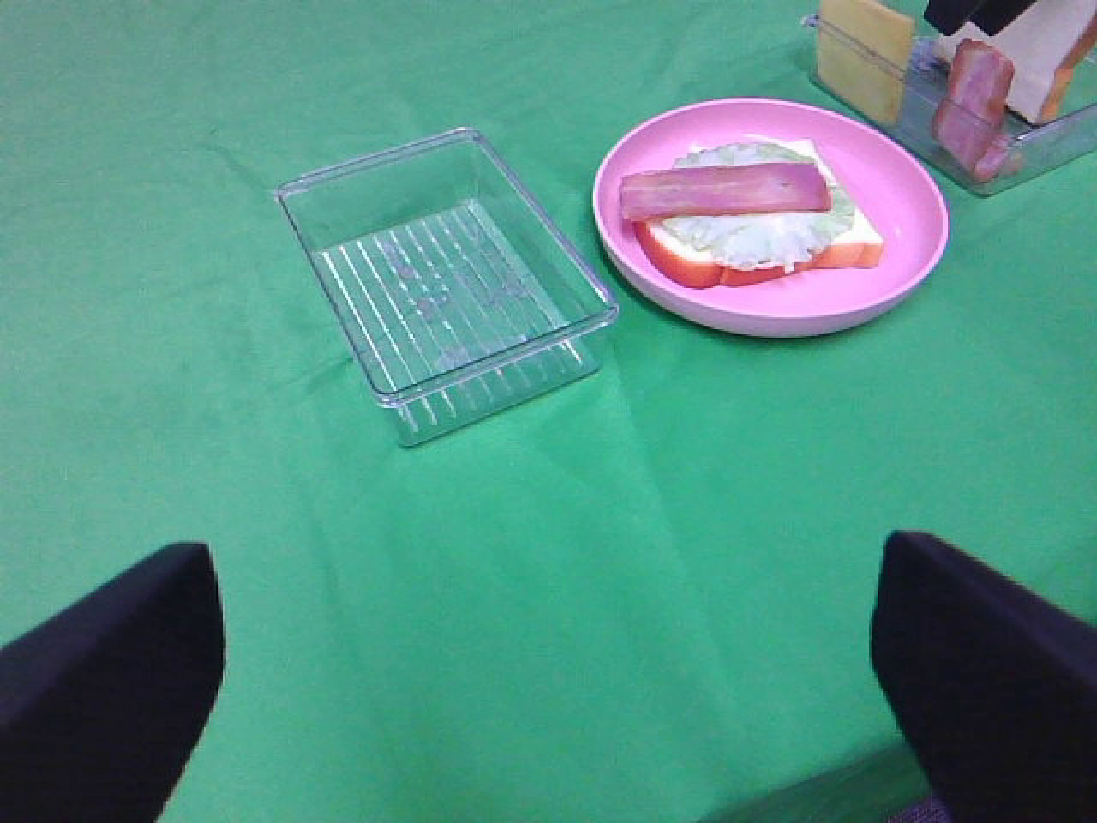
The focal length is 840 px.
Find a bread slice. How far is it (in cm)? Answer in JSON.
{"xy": [691, 266], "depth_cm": 49.8}
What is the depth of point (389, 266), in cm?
53.1
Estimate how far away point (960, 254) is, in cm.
52.4
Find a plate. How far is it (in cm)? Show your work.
Location: (820, 300)
Opposite edges: (595, 217), (947, 217)
Size in the image = 947 - 595 = 352 px
Physical size ≈ 20.8 cm
Depth = focal length * physical size / size in the image = 840 * 20.8 / 352 = 49.6 cm
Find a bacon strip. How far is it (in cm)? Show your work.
Location: (763, 187)
Opposite edges: (620, 196), (827, 184)
Size in the image = sqrt((827 - 620)^2 + (196 - 184)^2) = 207 px
Physical size ≈ 12.7 cm
Depth = focal length * physical size / size in the image = 840 * 12.7 / 207 = 51.5 cm
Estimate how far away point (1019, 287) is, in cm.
50.6
